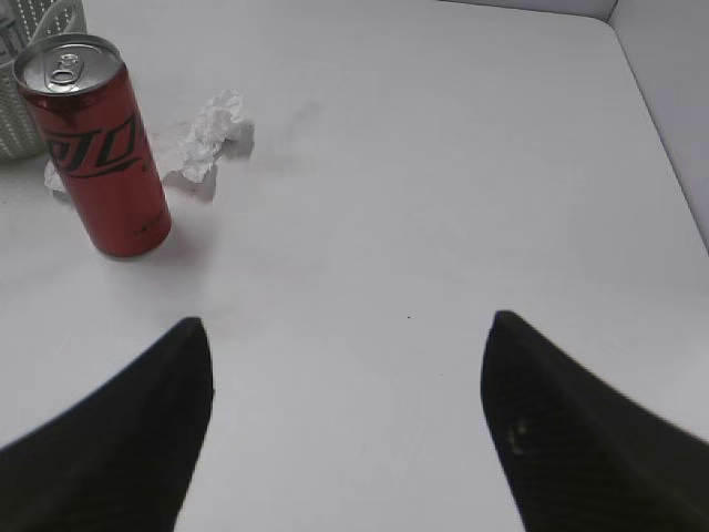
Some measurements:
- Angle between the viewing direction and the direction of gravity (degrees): 37
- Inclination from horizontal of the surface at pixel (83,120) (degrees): 88
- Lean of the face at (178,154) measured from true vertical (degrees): 79
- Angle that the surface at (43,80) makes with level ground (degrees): 6
